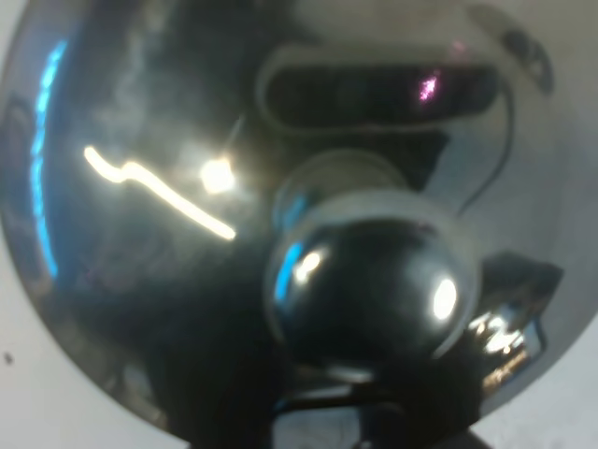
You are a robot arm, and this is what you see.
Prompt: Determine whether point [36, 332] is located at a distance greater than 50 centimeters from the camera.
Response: No.

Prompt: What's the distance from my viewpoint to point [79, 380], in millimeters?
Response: Estimated at 243 millimeters.

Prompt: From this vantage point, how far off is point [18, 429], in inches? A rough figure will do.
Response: Point [18, 429] sits about 10 inches away.

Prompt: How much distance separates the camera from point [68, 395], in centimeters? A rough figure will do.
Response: Somewhere near 24 centimeters.

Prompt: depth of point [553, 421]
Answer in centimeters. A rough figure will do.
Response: Approximately 28 centimeters.

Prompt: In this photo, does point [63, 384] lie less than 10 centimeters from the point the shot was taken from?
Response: No.

